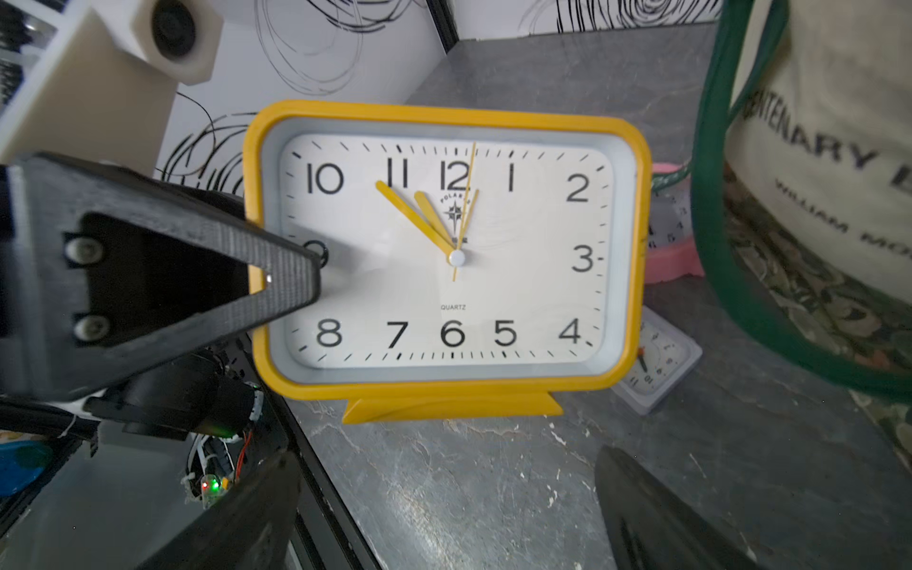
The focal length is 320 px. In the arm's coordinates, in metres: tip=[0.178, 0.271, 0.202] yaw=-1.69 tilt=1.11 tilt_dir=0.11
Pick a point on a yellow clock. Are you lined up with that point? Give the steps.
Yellow clock: pixel (470, 220)
Spot straight below the gripper: (556, 498)
Error right in the image ≈ 0.013 m (measured parallel to the ground, though from here the point appears left of the landing spot)
Error up in the image ≈ 0.081 m
Image right, in the arm's axes = (cos(yaw), sin(yaw)) = (cos(-1.69), sin(-1.69)) = (-0.119, -0.993)
Image up, in the arm's axes = (-sin(yaw), cos(yaw)) = (0.993, -0.119)
Move = error right * image right + error up * image up = 0.013 * (-0.119, -0.993) + 0.081 * (0.993, -0.119) = (0.079, -0.023) m
Target = tip + move = (0.178, 0.271) + (0.079, -0.023) = (0.257, 0.248) m
Length of the move = sqrt(0.079^2 + (-0.023)^2) = 0.082 m
Lined up (within 0.02 m)? 0.082 >= 0.02, so no
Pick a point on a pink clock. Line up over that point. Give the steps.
Pink clock: pixel (672, 260)
Spot straight below the gripper: (556, 498)
Error right in the image ≈ 0.129 m
Error up in the image ≈ 0.156 m
Image right, in the arm's axes = (cos(yaw), sin(yaw)) = (cos(-1.69), sin(-1.69)) = (-0.119, -0.993)
Image up, in the arm's axes = (-sin(yaw), cos(yaw)) = (0.993, -0.119)
Move = error right * image right + error up * image up = 0.129 * (-0.119, -0.993) + 0.156 * (0.993, -0.119) = (0.140, -0.147) m
Target = tip + move = (0.178, 0.271) + (0.140, -0.147) = (0.318, 0.124) m
Length of the move = sqrt(0.140^2 + (-0.147)^2) = 0.203 m
Already lined up (within 0.02 m)? 0.203 >= 0.02, so no
